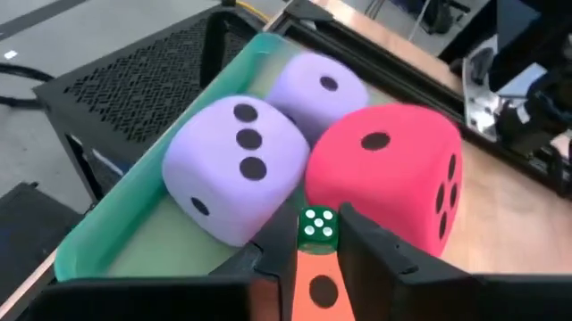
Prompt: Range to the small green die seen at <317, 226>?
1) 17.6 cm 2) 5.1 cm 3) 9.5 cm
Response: 3

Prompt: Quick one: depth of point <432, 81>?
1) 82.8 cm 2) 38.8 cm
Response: 2

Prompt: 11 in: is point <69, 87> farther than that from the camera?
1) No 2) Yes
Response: 2

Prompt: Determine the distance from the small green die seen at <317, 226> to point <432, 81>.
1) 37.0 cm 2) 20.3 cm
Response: 1

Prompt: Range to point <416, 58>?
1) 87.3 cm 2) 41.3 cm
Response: 2

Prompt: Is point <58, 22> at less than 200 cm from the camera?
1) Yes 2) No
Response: 1

